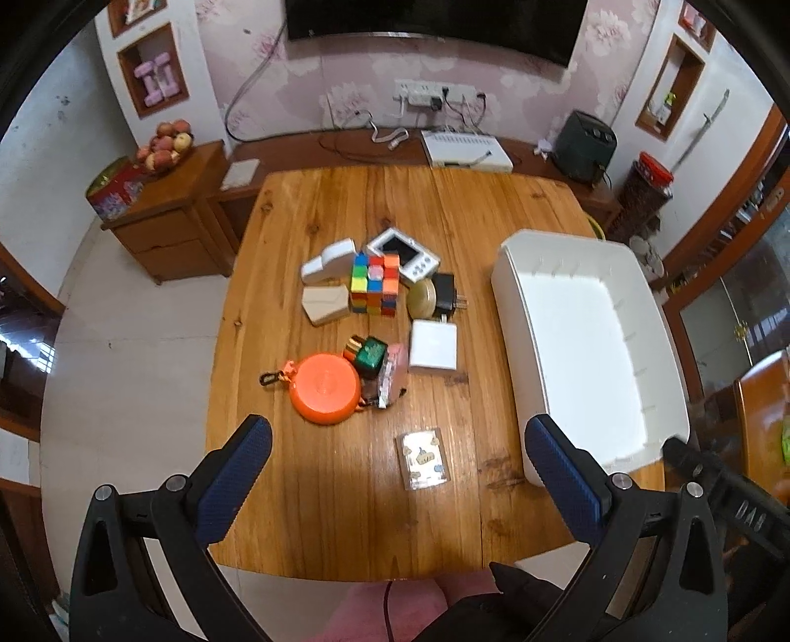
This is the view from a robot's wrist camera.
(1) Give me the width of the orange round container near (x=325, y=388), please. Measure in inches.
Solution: 3.0 in
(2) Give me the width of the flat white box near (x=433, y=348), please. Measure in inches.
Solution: 2.1 in
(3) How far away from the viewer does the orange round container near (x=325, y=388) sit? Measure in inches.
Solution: 11.8 in
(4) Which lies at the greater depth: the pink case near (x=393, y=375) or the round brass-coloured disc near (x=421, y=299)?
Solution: The round brass-coloured disc
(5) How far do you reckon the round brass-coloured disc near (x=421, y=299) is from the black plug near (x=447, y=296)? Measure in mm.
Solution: 41 mm
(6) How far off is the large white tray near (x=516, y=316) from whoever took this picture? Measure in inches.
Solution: 12.7 in
